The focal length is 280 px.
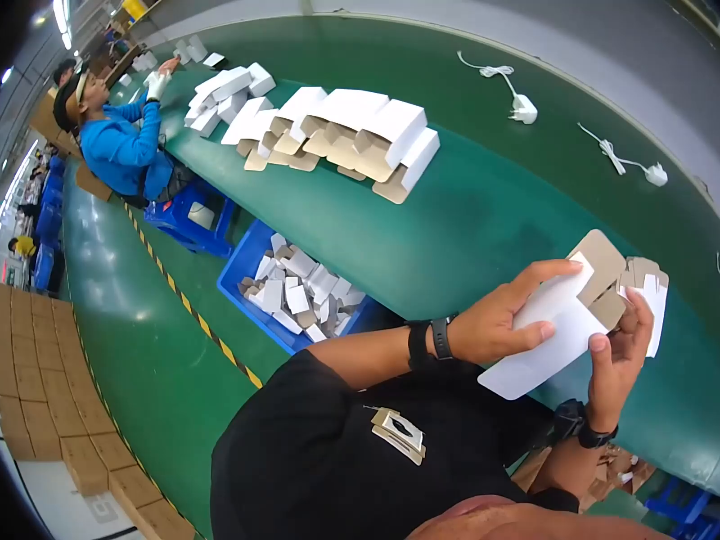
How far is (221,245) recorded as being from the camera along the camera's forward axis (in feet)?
4.525

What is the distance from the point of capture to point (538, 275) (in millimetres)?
209

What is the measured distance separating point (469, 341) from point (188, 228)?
1.396 meters

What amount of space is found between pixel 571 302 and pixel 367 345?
0.227 metres

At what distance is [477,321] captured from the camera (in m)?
0.257

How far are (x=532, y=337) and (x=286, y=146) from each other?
523 mm

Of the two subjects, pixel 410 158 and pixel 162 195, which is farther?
pixel 162 195

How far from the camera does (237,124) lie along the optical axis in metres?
0.554

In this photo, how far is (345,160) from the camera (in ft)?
1.466

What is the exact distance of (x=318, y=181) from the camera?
0.514m

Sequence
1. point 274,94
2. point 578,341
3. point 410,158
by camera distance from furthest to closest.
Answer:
point 274,94, point 410,158, point 578,341

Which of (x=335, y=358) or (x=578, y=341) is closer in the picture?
(x=578, y=341)

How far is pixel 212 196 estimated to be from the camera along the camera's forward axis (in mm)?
1341

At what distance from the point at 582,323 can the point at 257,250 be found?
1.124 metres

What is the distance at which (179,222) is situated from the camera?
1134mm

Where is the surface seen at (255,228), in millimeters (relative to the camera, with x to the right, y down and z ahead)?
(-409, -160, 1024)

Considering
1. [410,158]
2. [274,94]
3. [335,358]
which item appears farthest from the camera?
[274,94]

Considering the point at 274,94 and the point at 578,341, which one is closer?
the point at 578,341

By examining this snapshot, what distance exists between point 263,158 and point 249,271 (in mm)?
675

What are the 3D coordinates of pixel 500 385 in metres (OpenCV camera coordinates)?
(0.152, 0.127, 0.257)

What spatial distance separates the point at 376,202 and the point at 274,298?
2.081 feet

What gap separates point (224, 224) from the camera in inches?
52.79

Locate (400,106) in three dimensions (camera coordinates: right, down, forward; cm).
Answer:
(6.2, -27.7, 40.6)
